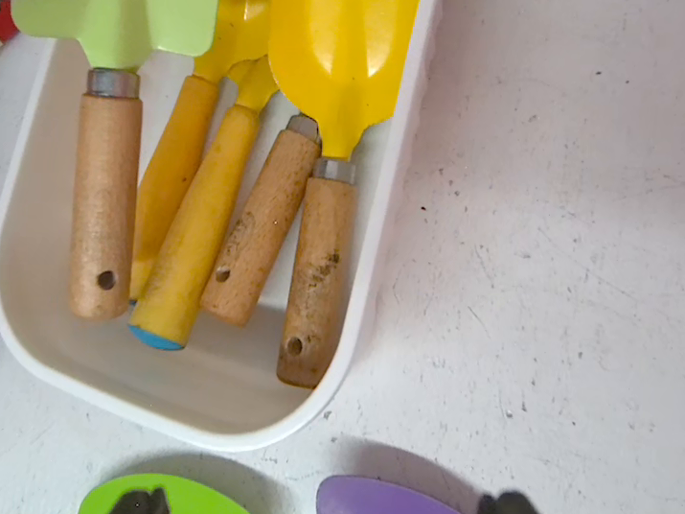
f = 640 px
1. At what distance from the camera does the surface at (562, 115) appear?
268 millimeters.
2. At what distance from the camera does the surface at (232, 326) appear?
301 millimeters.
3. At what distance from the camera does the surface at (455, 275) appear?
276 millimeters.
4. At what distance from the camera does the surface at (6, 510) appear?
332 millimeters.
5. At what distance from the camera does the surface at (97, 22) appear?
229 millimeters.
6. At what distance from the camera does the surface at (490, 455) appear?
269 millimeters.
